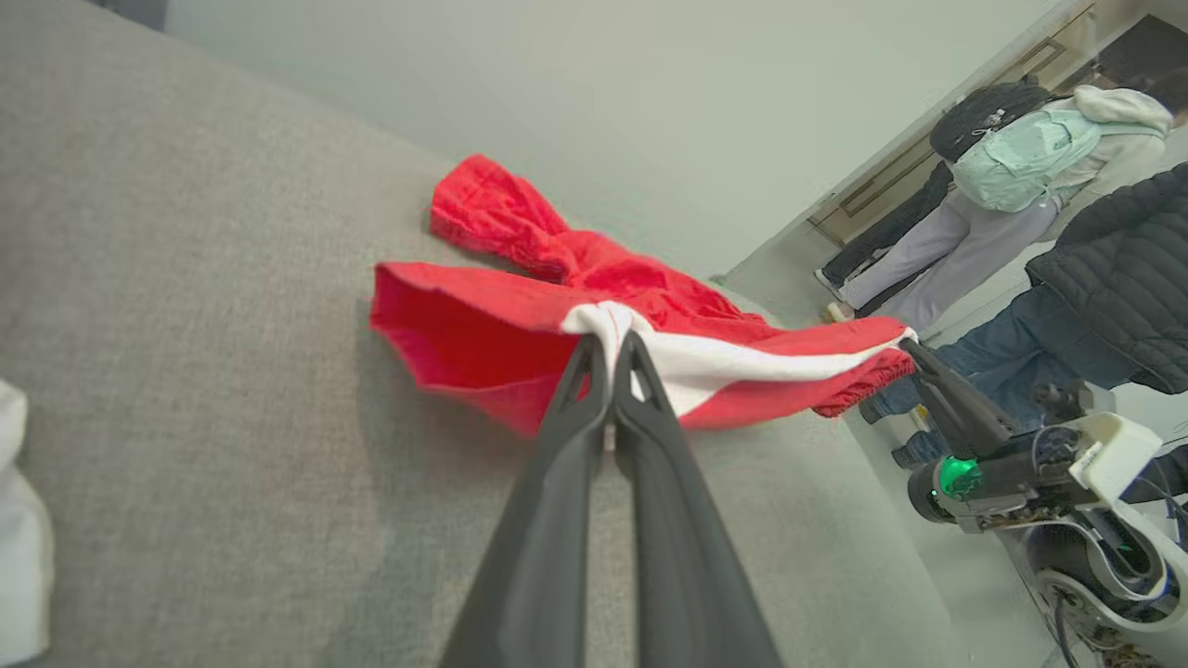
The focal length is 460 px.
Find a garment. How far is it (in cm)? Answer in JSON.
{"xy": [971, 235], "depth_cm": 154.6}
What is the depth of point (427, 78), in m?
0.52
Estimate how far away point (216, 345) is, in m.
0.15
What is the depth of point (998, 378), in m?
1.32
